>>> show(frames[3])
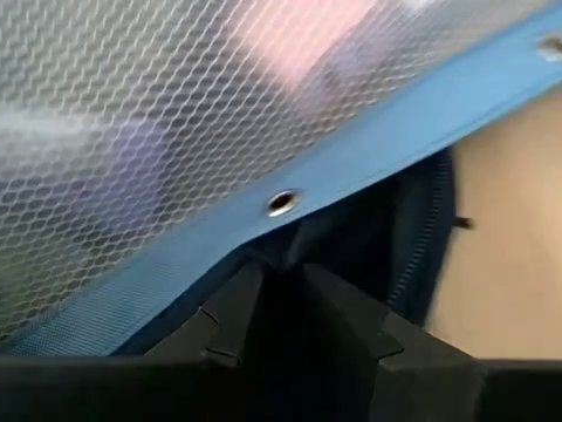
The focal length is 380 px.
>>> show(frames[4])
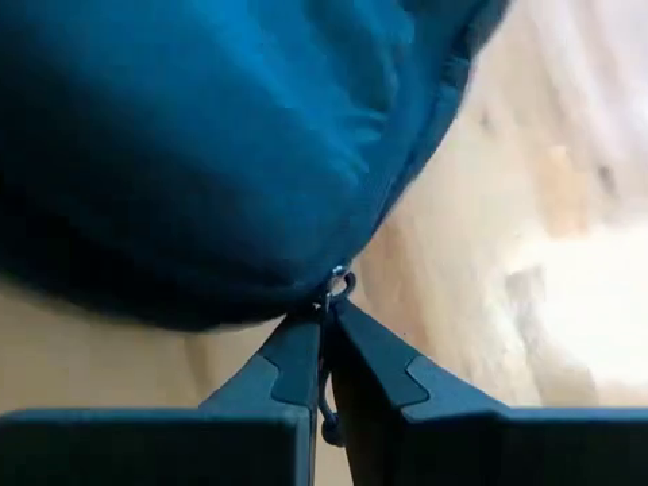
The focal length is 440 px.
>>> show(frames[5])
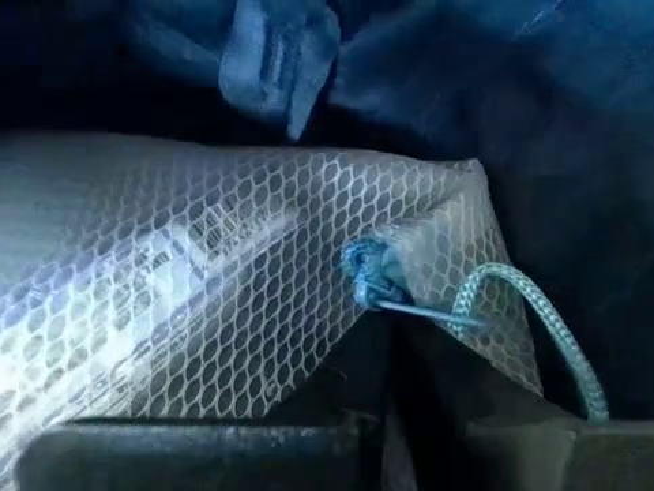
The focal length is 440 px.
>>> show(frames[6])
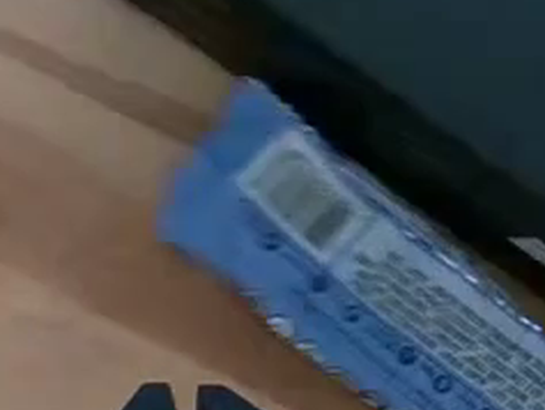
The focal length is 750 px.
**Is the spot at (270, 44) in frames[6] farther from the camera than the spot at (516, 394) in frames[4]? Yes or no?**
no

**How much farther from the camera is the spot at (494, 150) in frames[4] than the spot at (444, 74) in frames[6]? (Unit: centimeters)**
12.3

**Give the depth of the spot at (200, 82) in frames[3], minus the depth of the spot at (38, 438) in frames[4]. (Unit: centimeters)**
6.9

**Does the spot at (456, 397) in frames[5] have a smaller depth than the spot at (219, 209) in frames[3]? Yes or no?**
yes

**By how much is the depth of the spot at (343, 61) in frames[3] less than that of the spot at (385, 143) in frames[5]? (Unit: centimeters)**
5.6

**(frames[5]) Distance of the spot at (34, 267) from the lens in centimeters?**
10.4

